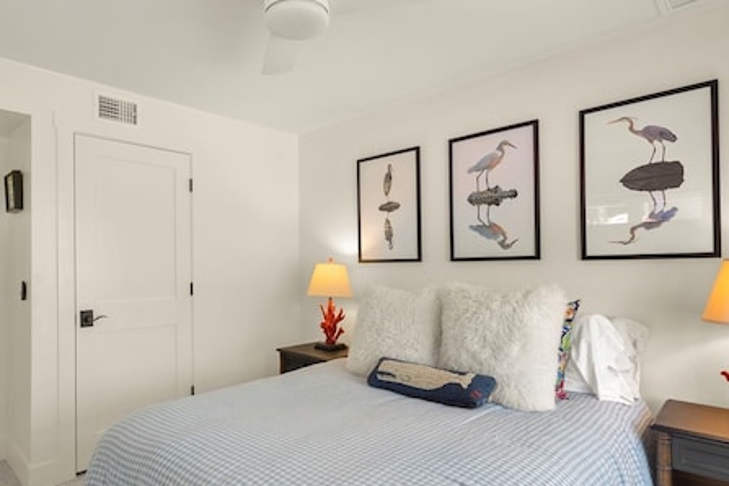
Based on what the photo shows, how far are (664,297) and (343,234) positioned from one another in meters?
2.12

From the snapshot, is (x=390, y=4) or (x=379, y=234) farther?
(x=379, y=234)

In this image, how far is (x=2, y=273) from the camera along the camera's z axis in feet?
9.32

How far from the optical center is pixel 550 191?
274 cm

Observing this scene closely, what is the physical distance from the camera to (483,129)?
3.01 m

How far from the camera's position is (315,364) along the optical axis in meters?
2.96

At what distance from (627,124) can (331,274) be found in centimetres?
193

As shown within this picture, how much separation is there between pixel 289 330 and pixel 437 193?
1736mm

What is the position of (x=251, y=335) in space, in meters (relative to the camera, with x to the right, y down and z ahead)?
(-0.92, 0.75, 3.62)

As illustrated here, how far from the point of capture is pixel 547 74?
2.79 metres

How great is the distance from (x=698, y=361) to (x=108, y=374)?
3.21 meters

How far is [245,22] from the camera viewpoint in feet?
7.34

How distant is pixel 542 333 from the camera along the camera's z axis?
6.75 feet

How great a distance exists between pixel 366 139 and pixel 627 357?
223 cm

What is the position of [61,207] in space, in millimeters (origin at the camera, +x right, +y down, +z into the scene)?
(-1820, -211, 2606)

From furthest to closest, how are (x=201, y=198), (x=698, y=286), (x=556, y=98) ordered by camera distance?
(x=201, y=198) → (x=556, y=98) → (x=698, y=286)

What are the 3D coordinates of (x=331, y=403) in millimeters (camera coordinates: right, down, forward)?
(-148, 706, 1970)

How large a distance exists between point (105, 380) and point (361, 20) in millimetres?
2559

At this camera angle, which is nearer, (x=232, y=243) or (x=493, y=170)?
(x=493, y=170)

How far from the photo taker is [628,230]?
2483mm

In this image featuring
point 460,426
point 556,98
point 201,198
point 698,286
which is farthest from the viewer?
point 201,198

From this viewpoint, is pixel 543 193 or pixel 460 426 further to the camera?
pixel 543 193

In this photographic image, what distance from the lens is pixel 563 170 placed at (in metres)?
2.71
